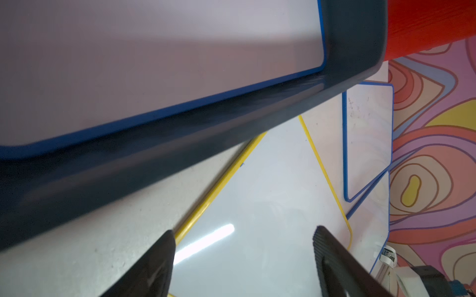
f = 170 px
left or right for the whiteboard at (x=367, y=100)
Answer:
Looks like right.
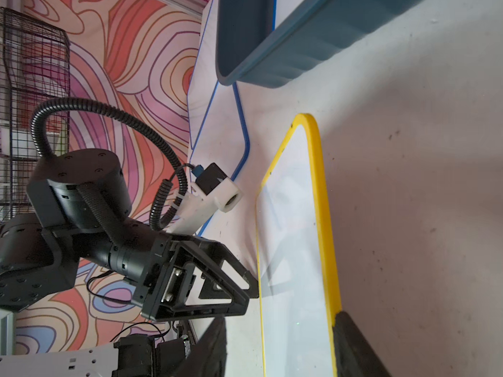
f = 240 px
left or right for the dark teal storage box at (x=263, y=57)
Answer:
Looks like left.
